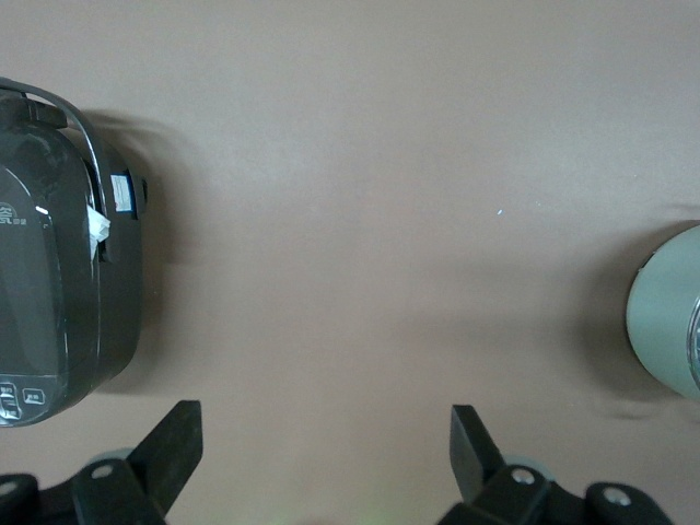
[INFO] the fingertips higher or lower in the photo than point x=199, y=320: lower
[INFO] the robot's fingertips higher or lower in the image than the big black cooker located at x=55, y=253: lower
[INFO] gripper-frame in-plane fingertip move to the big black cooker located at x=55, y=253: left 29.6 centimeters, then up 5.3 centimeters
